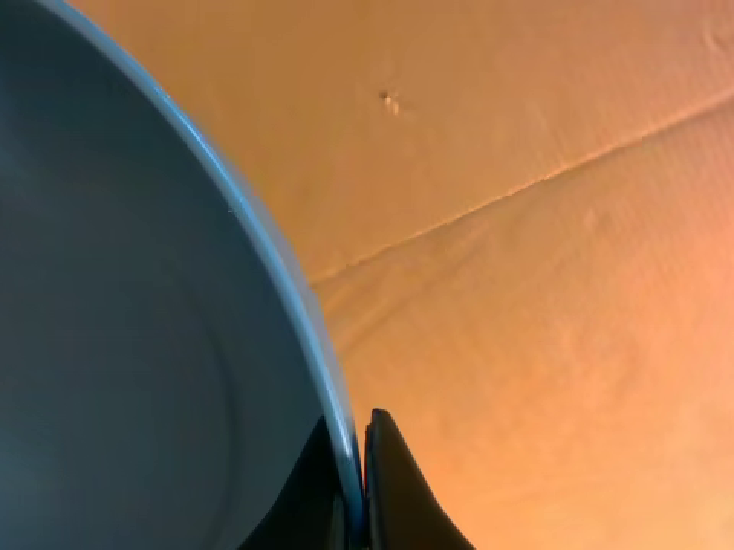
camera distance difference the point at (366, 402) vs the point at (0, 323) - 36.4 cm
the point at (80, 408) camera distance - 14.5 cm
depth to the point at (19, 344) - 14.2 cm
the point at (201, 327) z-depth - 13.0 cm
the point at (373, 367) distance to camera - 48.8 cm
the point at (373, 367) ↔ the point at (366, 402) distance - 4.3 cm
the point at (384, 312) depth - 46.2 cm
